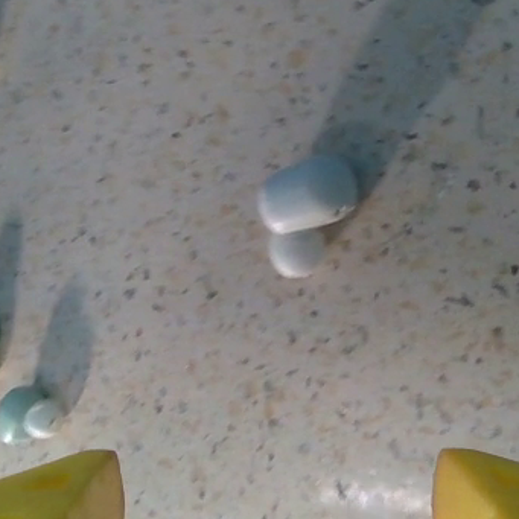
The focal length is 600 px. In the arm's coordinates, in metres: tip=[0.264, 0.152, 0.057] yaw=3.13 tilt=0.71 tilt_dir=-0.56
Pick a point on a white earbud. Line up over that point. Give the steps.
White earbud: pixel (308, 201)
Going straight down, the gripper lands at: (397, 401)
Gap right in the picture ≈ -0.013 m
Gap up in the picture ≈ 0.043 m
Picture right, in the arm's axes = (cos(yaw), sin(yaw)) = (cos(3.13), sin(3.13)) = (-1.000, 0.012)
Picture up, in the arm's axes = (-sin(yaw), cos(yaw)) = (-0.012, -1.000)
Move = gap right × picture right + gap up × picture up = -0.013 × (-1.000, 0.012) + 0.043 × (-0.012, -1.000) = (0.012, -0.043) m
New position = tip + move = (0.264, 0.152) + (0.012, -0.043) = (0.276, 0.109) m
Length of the move = √(0.012² + (-0.043)²) = 0.045 m
Lined up to begin with (within 0.02 m)? 0.045 ≥ 0.02, so no
